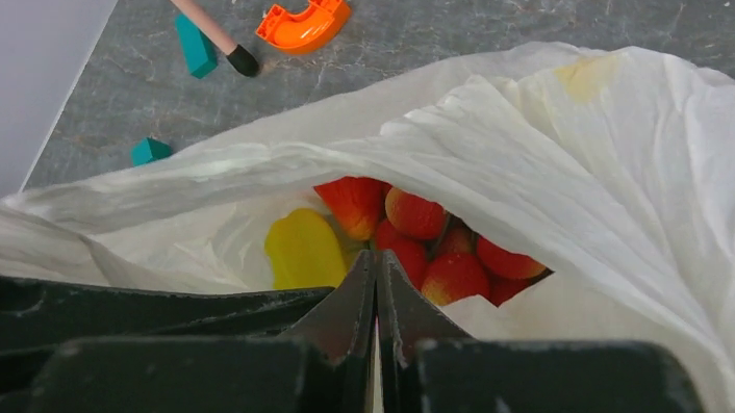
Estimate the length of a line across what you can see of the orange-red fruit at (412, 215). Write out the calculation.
Actual size: about 3.7 cm
Edges: (385, 205), (442, 227)
Size in the image = sqrt((442 - 385)^2 + (227 - 205)^2) = 61 px
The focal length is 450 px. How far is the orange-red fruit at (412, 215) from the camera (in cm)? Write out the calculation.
Distance = focal length * actual size / size in the image = 450 * 3.7 / 61 = 27.3 cm
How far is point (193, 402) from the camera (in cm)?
3.1
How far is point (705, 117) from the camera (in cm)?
19.7
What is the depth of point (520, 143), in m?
0.206
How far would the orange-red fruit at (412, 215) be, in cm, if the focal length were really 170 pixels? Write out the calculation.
Distance = focal length * actual size / size in the image = 170 * 3.7 / 61 = 10.3 cm
